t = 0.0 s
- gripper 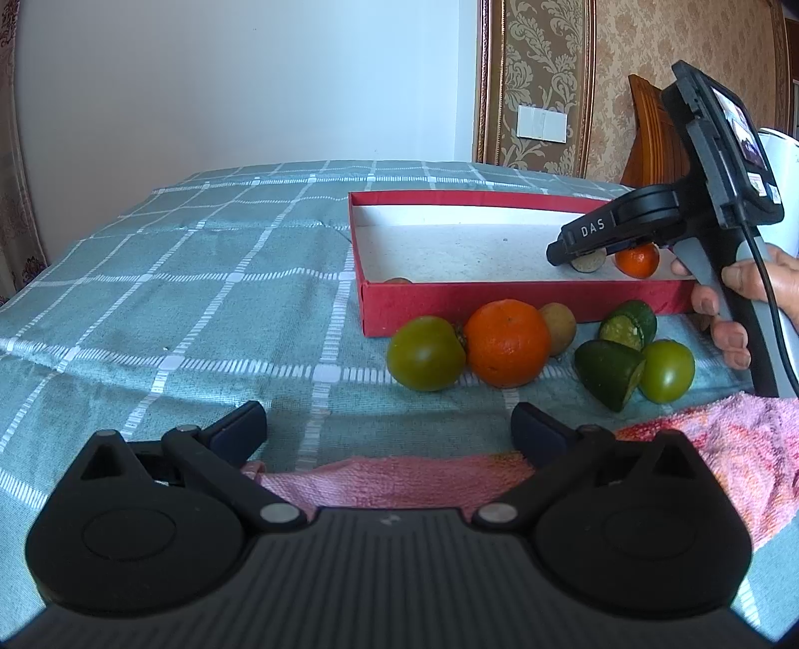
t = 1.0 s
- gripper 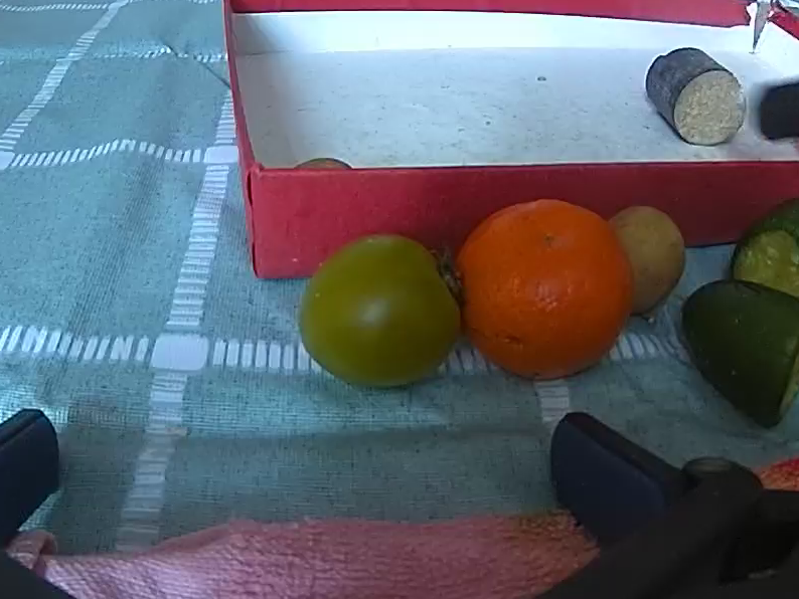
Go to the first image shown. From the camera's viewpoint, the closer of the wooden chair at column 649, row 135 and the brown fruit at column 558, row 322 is the brown fruit.
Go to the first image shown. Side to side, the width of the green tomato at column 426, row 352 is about 3cm.
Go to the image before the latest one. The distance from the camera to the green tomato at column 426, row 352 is 16cm.
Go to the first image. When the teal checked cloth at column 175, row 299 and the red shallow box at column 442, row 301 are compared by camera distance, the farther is the teal checked cloth.
